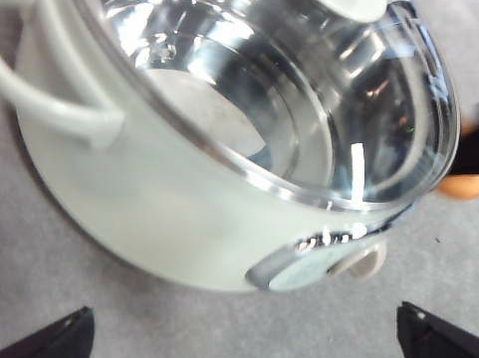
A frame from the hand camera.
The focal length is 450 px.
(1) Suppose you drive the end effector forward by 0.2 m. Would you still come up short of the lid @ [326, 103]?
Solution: yep
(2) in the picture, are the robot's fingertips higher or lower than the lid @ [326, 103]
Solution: lower
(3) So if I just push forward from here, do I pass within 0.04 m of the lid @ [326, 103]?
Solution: nope
